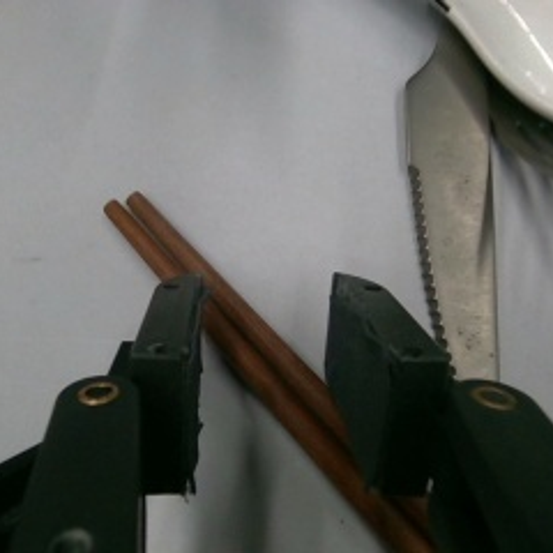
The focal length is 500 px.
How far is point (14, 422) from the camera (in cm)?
10.5
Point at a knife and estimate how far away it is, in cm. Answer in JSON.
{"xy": [448, 132], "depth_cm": 12.4}
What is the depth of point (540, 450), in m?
0.056
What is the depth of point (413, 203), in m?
0.120
